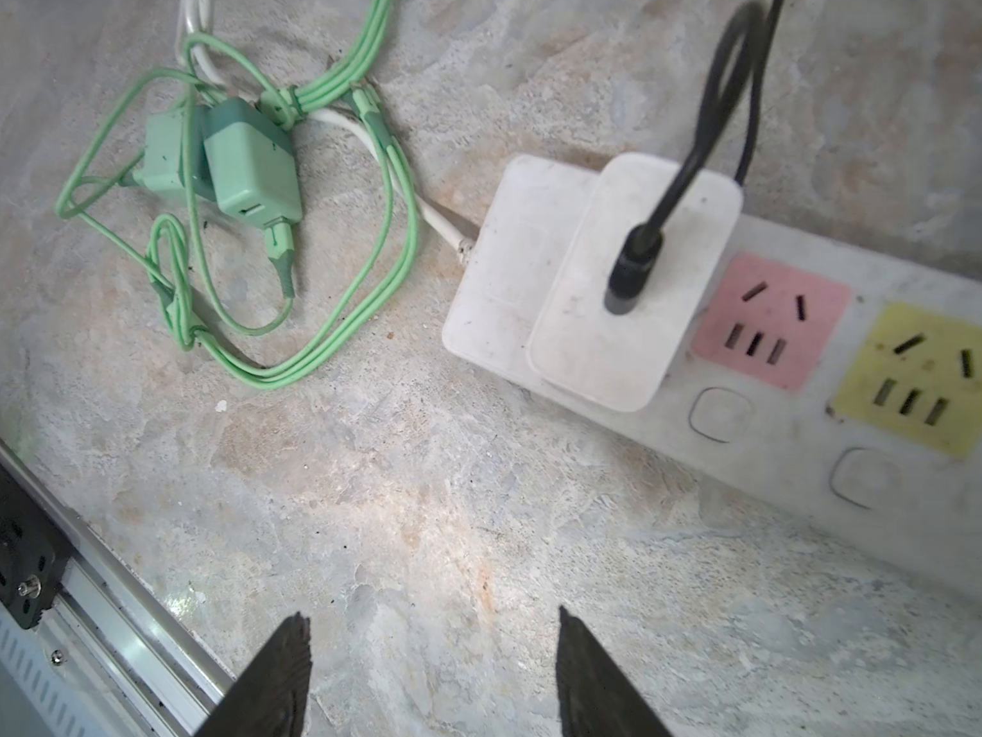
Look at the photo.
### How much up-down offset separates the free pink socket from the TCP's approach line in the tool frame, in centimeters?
Up 4.8 centimetres.

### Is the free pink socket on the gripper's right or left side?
Right.

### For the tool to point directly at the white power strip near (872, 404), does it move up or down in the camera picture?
Up.

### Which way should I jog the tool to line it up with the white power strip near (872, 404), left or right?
Right.

